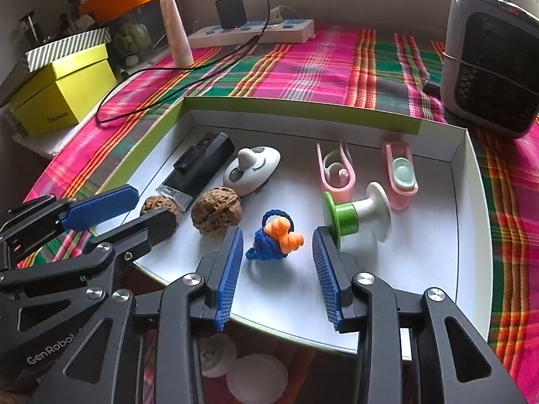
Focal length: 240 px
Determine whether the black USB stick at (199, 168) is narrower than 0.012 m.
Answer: no
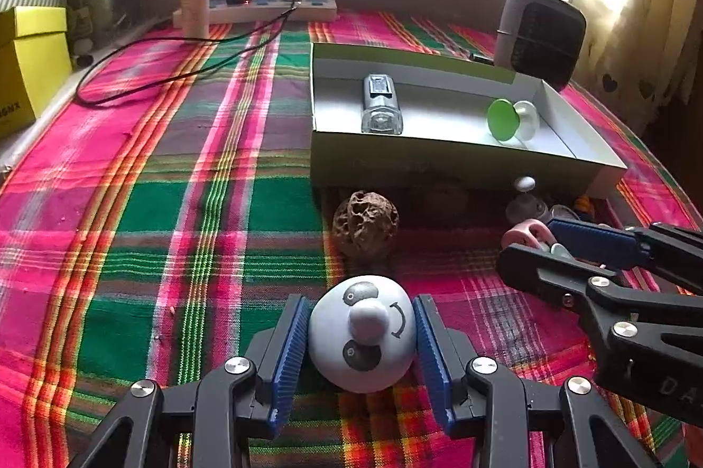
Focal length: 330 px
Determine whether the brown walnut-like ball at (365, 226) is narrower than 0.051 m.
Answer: yes
